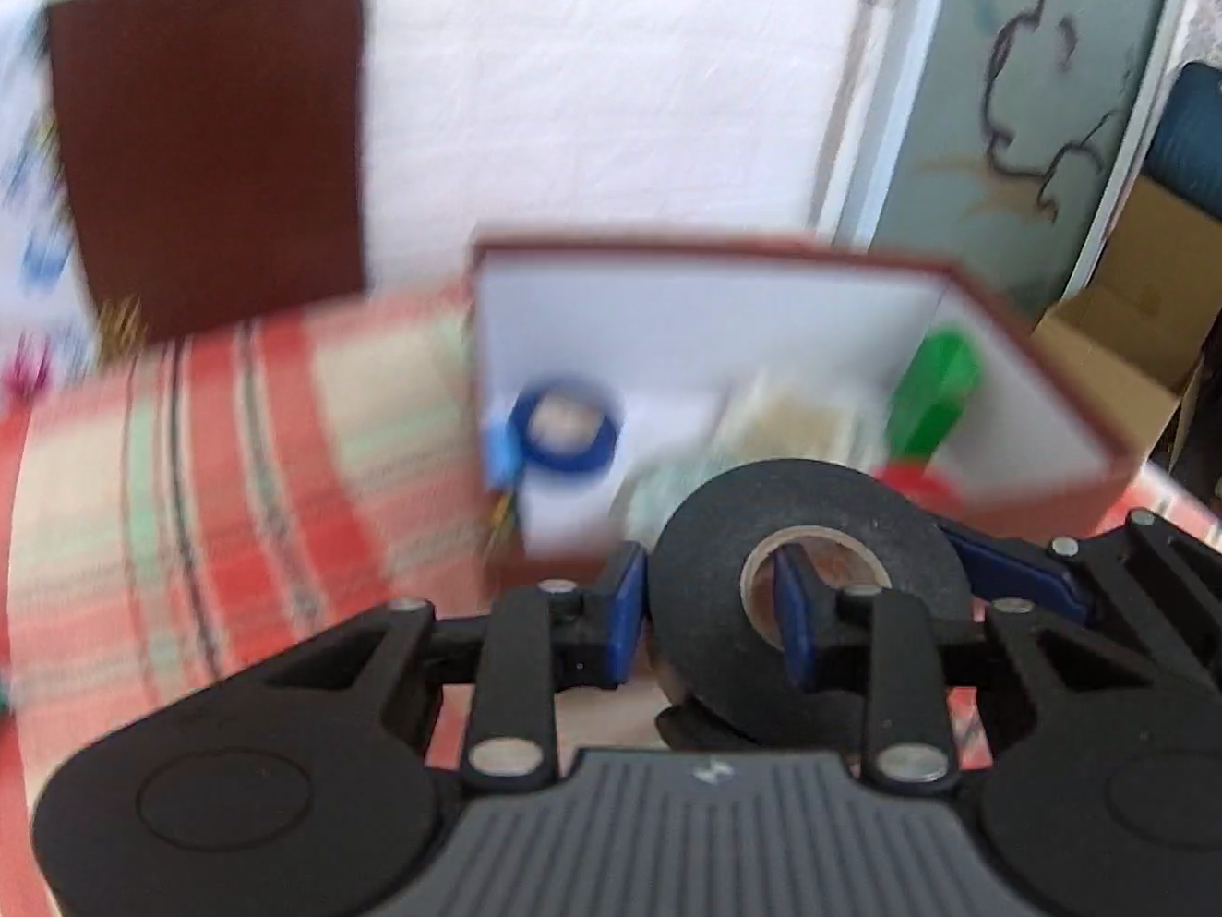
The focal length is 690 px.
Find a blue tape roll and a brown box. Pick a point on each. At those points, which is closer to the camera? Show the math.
Blue tape roll: at (580, 445), depth ~ 33.4 cm
Brown box: at (1129, 337), depth ~ 134.3 cm
Comparison: 33.4 < 134.3
Answer: blue tape roll
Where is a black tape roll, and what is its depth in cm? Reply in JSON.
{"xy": [708, 637], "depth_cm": 13.7}
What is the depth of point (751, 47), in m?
0.567
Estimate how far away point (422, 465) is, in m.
0.321
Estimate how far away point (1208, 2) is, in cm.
112.6
